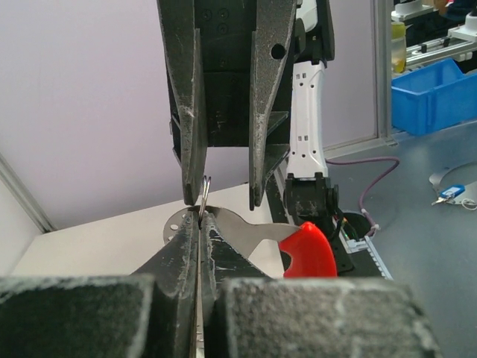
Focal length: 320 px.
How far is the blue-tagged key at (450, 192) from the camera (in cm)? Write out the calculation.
Real size: about 5.9 cm
Edges: (435, 200), (463, 186)
Size in pixels = sqrt((463 - 435)^2 + (200 - 186)^2) = 31 px
Depth = focal length * real size / size in pixels = 320 * 5.9 / 31 = 60.9 cm
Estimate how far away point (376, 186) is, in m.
0.689
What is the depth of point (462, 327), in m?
0.422
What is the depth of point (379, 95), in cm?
77.4
